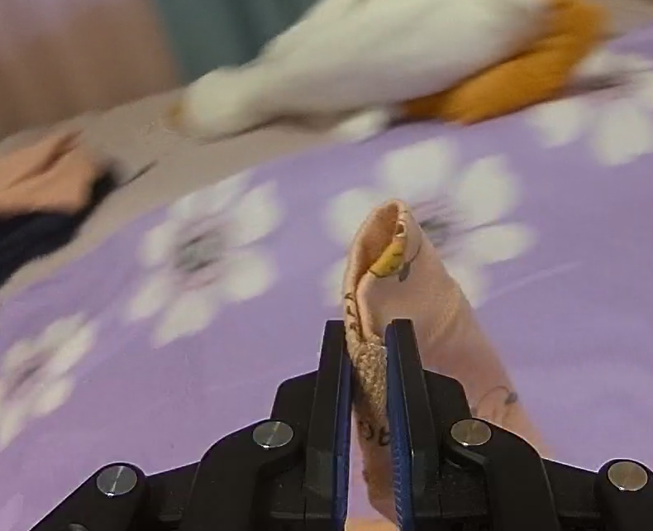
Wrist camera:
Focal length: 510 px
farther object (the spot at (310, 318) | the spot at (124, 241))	the spot at (124, 241)
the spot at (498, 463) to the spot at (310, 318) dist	46.8 centimeters
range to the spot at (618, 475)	6.6 centimeters
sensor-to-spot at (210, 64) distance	132.7 centimeters
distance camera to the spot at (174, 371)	54.6 centimeters
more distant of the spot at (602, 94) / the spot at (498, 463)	the spot at (602, 94)
